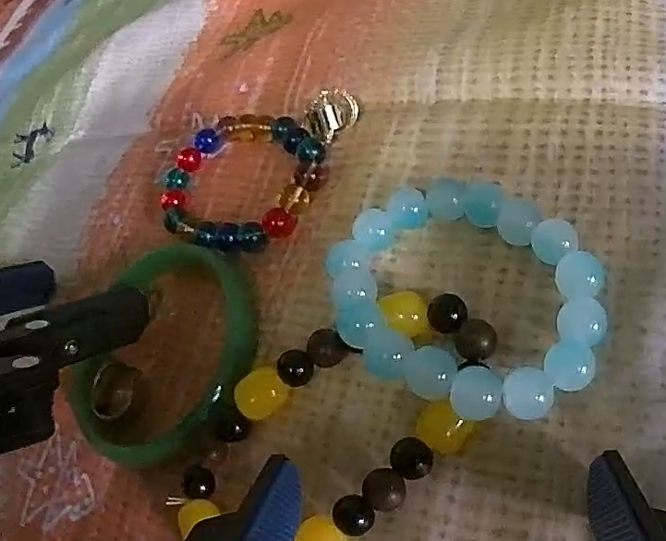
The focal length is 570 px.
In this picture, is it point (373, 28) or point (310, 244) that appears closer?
point (310, 244)

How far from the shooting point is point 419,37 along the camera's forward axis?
19.0 cm

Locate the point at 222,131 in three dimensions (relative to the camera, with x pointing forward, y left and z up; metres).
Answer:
(0.209, 0.043, 0.053)

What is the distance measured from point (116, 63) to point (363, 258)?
0.223 meters

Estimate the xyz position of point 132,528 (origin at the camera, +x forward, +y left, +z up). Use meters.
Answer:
(0.148, 0.062, -0.072)

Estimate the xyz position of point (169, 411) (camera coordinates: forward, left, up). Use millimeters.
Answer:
(162, 50, -40)

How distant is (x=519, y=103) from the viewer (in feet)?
0.509

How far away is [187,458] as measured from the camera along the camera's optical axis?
0.492 feet

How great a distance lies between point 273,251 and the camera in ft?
0.565

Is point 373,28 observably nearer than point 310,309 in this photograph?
No

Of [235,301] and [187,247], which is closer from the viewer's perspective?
[235,301]

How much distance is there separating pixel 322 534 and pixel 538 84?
0.137m

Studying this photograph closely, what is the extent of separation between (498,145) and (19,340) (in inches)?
5.53

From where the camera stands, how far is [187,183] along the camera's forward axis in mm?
208

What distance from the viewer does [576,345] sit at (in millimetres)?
114

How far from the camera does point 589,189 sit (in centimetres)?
13.3

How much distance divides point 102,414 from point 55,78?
0.259 meters

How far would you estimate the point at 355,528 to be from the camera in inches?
4.59

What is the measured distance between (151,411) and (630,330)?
137mm

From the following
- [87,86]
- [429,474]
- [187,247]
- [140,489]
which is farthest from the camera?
[87,86]

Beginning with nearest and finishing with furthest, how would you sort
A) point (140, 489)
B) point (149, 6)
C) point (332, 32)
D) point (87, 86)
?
1. point (140, 489)
2. point (332, 32)
3. point (87, 86)
4. point (149, 6)

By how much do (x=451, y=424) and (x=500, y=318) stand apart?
1.13 inches

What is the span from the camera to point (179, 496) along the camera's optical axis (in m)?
0.145
